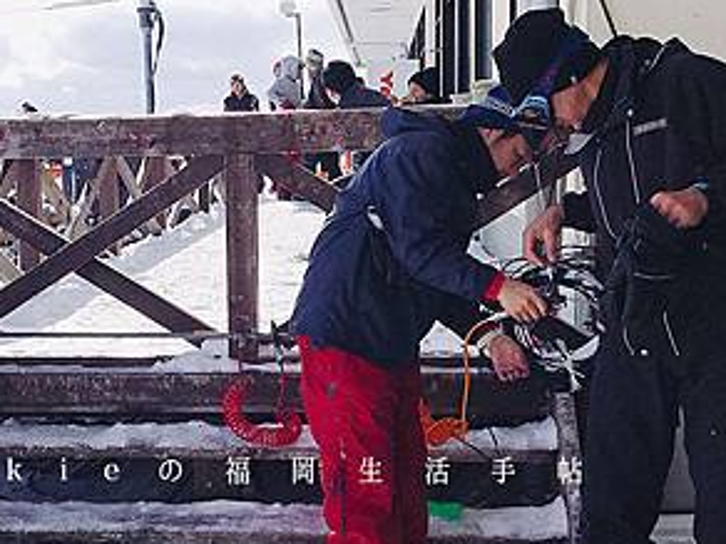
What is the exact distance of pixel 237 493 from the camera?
174 inches

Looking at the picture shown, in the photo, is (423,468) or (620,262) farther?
(423,468)

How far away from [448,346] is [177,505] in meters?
1.15

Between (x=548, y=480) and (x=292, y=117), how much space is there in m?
1.52

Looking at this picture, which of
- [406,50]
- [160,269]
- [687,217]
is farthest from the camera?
[406,50]

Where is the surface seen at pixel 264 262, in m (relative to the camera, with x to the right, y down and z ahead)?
(-0.63, -0.06, 8.00)

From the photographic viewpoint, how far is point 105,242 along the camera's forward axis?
4307 mm

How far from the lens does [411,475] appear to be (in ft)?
12.4

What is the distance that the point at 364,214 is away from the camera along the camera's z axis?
351 cm

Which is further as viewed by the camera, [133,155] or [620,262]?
[133,155]

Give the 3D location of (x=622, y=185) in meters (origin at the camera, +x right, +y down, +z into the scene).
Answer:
(0.63, -0.21, 3.16)

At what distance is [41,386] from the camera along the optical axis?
4324 mm

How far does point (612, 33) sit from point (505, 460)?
1490 mm

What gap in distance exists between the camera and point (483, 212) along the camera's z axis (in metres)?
4.38

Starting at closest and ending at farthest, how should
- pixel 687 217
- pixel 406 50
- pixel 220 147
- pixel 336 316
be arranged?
1. pixel 687 217
2. pixel 336 316
3. pixel 220 147
4. pixel 406 50

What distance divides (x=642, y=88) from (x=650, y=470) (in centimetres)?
94

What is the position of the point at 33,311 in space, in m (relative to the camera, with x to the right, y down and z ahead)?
(-1.59, 0.19, 5.89)

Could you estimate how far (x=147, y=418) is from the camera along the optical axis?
4.50 meters

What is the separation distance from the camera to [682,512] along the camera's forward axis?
14.9 ft

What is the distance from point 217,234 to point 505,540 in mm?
7263

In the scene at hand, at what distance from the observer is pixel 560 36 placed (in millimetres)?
3122

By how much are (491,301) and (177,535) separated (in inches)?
58.1
